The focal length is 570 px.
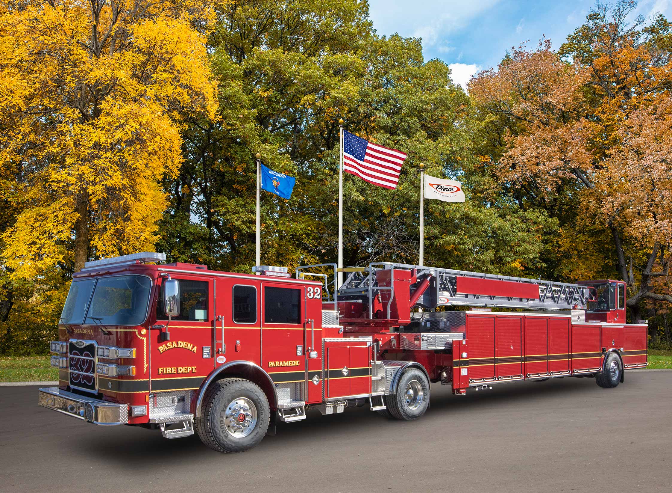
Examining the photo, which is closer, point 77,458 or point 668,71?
point 77,458

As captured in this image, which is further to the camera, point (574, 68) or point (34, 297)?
point (574, 68)

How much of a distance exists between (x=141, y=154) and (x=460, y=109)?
66.9 feet

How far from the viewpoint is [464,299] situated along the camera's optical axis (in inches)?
509

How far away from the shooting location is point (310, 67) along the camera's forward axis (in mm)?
27875

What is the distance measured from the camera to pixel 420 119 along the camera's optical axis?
2845cm

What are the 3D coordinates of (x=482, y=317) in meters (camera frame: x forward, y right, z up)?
(12.41, 3.19, -1.54)

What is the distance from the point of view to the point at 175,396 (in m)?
7.49

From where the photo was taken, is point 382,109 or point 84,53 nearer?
point 84,53

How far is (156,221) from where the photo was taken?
23734 millimetres

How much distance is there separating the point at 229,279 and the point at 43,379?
445 inches

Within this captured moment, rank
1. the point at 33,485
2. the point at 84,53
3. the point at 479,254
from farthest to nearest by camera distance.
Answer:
the point at 479,254, the point at 84,53, the point at 33,485

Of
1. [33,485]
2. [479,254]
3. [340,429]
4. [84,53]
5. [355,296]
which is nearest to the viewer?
[33,485]

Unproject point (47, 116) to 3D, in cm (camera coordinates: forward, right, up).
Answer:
(2075, -1052, 472)

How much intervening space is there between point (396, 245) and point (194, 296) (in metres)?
19.6

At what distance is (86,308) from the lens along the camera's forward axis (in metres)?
8.12

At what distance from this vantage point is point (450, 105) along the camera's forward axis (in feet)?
95.2

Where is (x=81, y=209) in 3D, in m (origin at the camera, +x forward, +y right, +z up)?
(20.34, -9.09, 1.31)

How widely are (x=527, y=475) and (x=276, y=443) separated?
3780 millimetres

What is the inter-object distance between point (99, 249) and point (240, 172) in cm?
943

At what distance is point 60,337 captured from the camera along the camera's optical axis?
337 inches

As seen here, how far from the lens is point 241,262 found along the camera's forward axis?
27969 mm

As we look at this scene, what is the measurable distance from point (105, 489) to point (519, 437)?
6218mm
